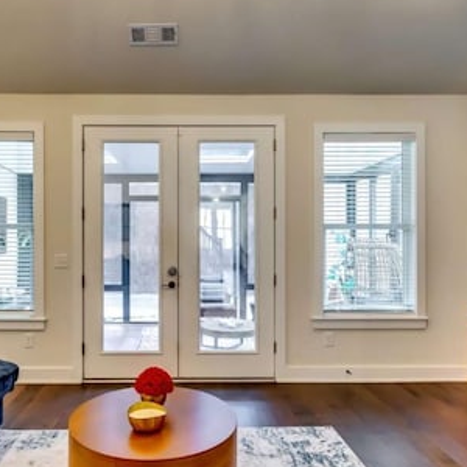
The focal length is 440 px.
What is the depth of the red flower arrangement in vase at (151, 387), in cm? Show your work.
Edges: (133, 385), (174, 385)
True size ≈ 21.6 cm
Apparent size = 174 - 133 = 41 px
Distance from the camera = focal length * true size / apparent size = 440 * 21.6 / 41 = 231.8 cm
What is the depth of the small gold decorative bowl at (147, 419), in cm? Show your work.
Edges: (127, 417), (166, 417)
True size ≈ 18.3 cm
Apparent size = 166 - 127 = 39 px
Distance from the camera = focal length * true size / apparent size = 440 * 18.3 / 39 = 206.5 cm
